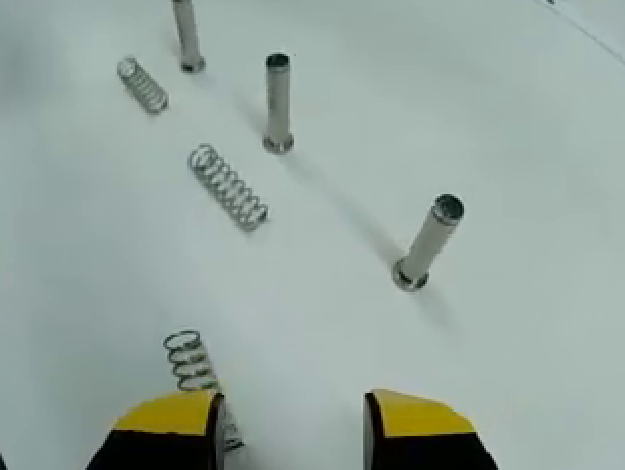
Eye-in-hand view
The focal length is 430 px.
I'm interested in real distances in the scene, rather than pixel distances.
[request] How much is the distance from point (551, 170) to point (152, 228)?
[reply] approx. 235 millimetres
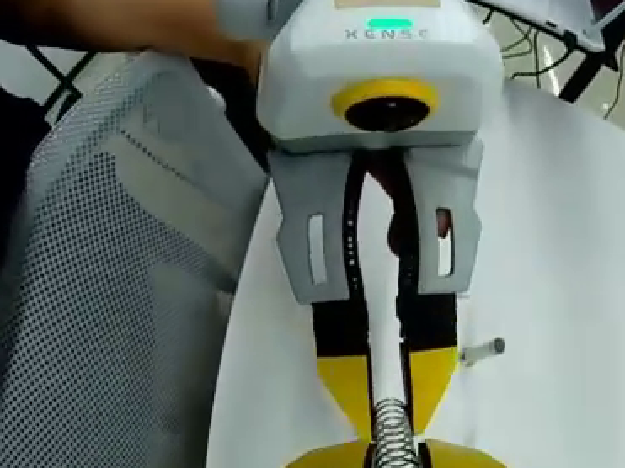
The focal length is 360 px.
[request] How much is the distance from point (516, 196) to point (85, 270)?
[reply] approx. 395 millimetres
